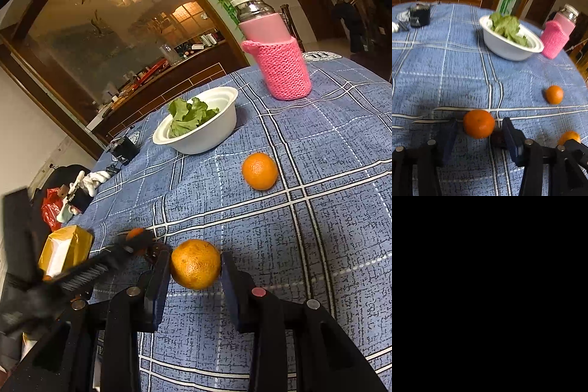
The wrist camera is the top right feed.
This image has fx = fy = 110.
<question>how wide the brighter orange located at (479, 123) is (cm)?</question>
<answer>3.3 cm</answer>
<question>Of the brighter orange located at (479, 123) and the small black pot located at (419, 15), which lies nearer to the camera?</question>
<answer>The brighter orange</answer>
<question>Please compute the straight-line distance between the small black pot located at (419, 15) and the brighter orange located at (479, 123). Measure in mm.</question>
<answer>278 mm</answer>
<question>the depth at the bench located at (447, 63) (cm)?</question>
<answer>17.4 cm</answer>
